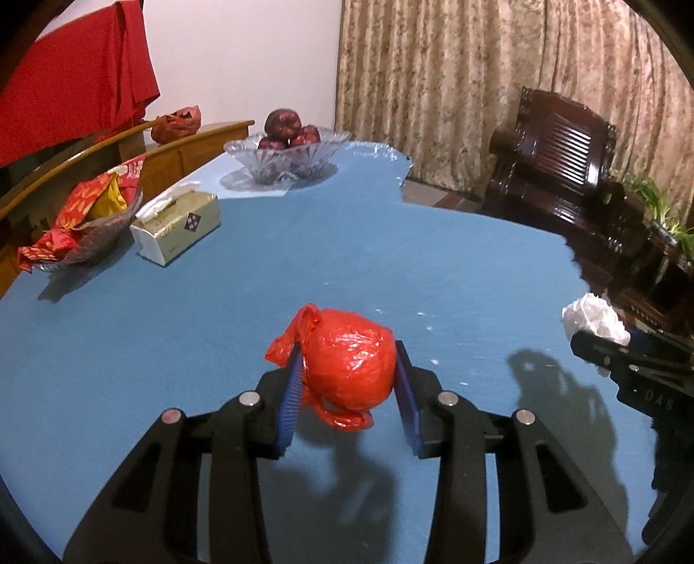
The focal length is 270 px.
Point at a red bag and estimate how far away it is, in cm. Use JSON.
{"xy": [348, 351], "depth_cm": 10.4}
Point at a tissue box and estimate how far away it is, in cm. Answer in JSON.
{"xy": [189, 216], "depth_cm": 30.0}
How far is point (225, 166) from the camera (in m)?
0.642
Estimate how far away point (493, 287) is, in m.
0.274
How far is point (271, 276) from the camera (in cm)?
28.3
